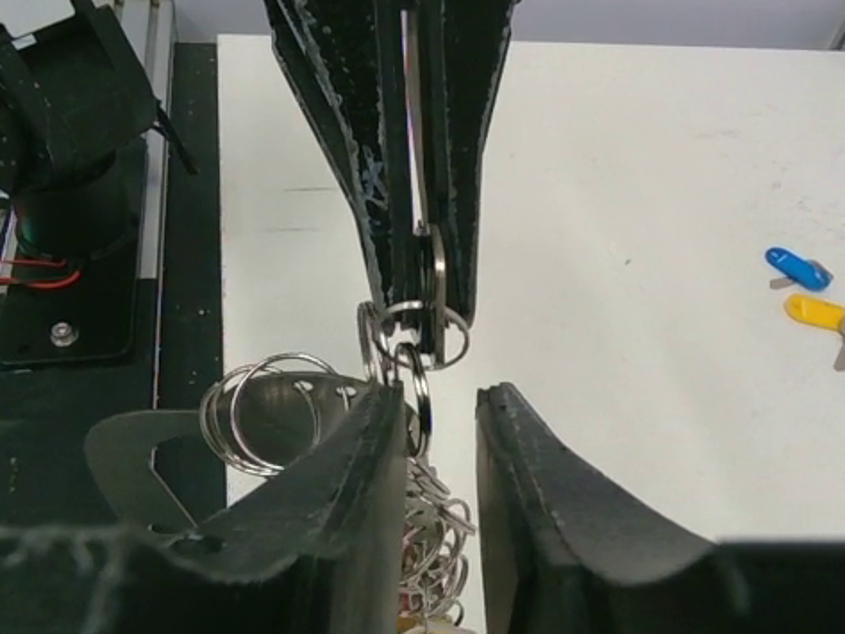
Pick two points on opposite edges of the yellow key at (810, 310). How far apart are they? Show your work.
Real size ≈ 4.2 cm
Edge pixels: (785, 303), (843, 320)
Size in pixels = √((843 - 785)² + (320 - 303)²) = 60 px
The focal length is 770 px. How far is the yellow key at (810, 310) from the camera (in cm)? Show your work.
Distance = focal length × real size / size in pixels = 770 × 4.2 / 60 = 53.9 cm
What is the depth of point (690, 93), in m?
0.704
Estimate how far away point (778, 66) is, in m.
0.763
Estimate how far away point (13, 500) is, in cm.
36.3
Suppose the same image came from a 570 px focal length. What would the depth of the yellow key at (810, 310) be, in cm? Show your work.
Distance = focal length × real size / size in pixels = 570 × 4.2 / 60 = 39.9 cm
